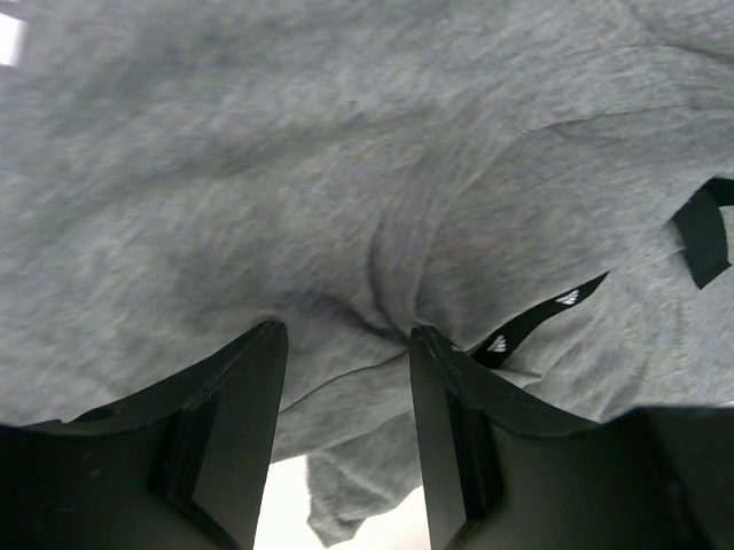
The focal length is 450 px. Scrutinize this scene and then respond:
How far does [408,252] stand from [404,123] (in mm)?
42

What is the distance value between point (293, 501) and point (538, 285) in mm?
152

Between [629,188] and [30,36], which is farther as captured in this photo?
[629,188]

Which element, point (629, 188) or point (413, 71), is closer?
point (413, 71)

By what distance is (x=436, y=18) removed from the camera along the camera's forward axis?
0.124 m

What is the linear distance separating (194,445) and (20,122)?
0.265 feet

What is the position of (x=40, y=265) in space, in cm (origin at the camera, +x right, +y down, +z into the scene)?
(-8.1, -0.4, 11.2)

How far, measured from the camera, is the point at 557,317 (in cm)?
16.7

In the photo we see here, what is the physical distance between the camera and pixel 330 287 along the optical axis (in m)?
0.146

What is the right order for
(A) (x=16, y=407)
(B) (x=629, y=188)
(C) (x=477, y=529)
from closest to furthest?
1. (C) (x=477, y=529)
2. (A) (x=16, y=407)
3. (B) (x=629, y=188)

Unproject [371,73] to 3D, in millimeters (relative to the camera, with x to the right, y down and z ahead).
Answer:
(2, -60, 128)

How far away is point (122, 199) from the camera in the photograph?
0.115m

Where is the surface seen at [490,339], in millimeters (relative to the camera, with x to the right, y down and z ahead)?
(47, 21, 165)

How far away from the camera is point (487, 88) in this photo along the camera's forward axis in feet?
0.456

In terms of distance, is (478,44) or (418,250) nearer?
(478,44)

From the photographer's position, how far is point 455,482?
0.079 m

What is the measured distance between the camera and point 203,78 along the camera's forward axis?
0.111 meters

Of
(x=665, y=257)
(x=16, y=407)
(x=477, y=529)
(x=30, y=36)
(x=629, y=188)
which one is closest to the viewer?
(x=477, y=529)

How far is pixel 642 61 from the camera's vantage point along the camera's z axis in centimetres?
13.5

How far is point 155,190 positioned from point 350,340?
0.245 ft

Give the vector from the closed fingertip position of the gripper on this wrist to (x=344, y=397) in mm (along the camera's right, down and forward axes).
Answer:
(-1, 23, 7)

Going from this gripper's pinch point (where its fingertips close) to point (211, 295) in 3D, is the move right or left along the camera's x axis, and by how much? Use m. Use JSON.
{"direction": "left", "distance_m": 0.040}

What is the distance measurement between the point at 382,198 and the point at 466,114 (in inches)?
1.49

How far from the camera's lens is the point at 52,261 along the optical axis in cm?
11.3

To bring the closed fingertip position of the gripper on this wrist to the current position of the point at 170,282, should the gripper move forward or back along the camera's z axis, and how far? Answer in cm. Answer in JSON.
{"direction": "back", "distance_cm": 2.1}

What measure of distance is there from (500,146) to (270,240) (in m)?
0.083

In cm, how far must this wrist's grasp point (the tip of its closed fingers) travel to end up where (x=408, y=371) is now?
2.6
